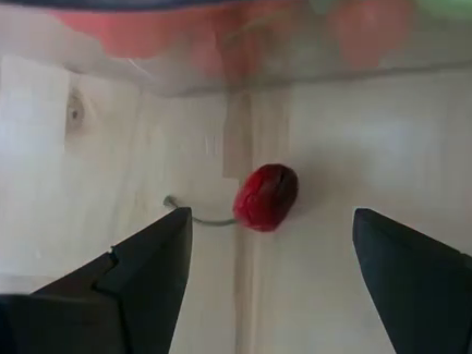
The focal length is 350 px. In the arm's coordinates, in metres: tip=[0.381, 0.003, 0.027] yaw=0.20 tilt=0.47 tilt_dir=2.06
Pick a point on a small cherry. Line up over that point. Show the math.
Small cherry: at (266, 196)
Going straight down, the gripper lands at: (275, 221)
Error right in the picture: about -0.003 m
Error up in the picture: about 0.008 m
Picture right, in the arm's axes = (cos(yaw), sin(yaw)) = (cos(0.20), sin(0.20)) = (0.980, 0.199)
Picture up, in the arm's axes = (-sin(yaw), cos(yaw)) = (-0.199, 0.980)
Move = error right * picture right + error up * picture up = -0.003 * (0.980, 0.199) + 0.008 * (-0.199, 0.980) = (-0.005, 0.007) m
Target = tip + move = (0.381, 0.003) + (-0.005, 0.007) = (0.376, 0.010) m
Length of the move = sqrt((-0.005)^2 + 0.007^2) = 0.009 m
Lined up before moving (within 0.02 m)? 0.009 < 0.02, so yes
